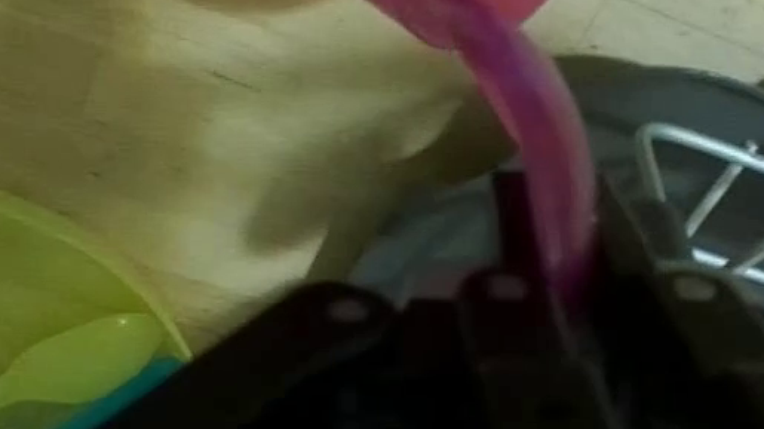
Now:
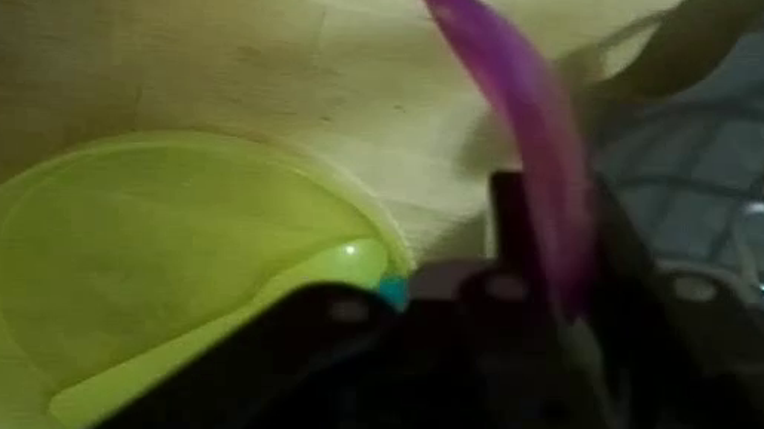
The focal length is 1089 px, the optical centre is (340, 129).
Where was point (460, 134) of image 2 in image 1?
[247, 204]
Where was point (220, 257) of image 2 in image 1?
out of view
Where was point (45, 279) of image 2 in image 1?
out of view
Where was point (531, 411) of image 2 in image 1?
on the gripper
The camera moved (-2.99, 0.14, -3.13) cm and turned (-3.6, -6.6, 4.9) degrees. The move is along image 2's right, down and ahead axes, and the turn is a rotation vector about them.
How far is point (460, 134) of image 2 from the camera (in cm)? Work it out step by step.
In image 1: (247, 204)
Lens distortion: small
Without the rotation = (247, 204) rotated by (3.6, 6.6, -4.9) degrees = (376, 138)
Shift in x = 376 − 460 = -84 px
Pixels from centre = 376 − 340 = 36 px
Depth = (focal length × move right − pixels from centre × move ahead) ÷ shift = (1089 × (-2.99) − 36 × (-3.13)) ÷ (-84) = (-3256.11 − (-112.68)) ÷ (-84) = -3143.43 ÷ (-84) = 37.4 cm
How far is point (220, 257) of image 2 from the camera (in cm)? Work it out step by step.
In image 1: out of view, so can't triangulate
Depth by eye ≈ 40.3 cm
